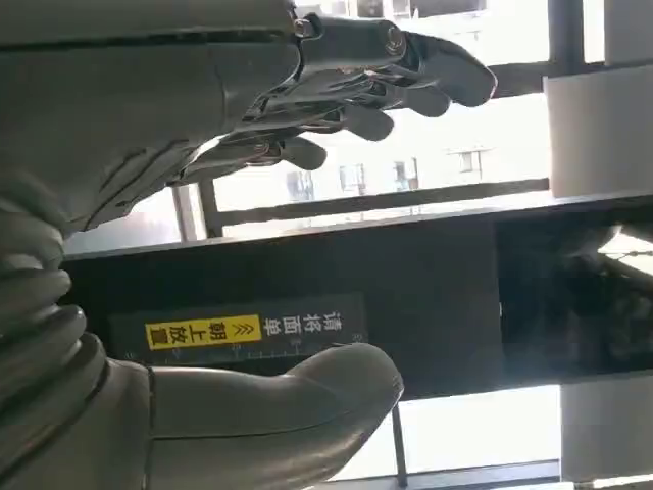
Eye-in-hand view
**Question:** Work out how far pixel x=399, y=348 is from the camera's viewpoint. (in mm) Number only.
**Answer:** 313

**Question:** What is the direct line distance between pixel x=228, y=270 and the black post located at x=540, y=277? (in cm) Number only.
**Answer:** 22.3

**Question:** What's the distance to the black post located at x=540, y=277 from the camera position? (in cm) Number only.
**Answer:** 30.3

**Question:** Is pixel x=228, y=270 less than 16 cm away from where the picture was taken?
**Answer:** nope

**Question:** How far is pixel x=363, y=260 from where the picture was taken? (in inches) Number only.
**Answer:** 12.2

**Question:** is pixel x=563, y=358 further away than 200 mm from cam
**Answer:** yep

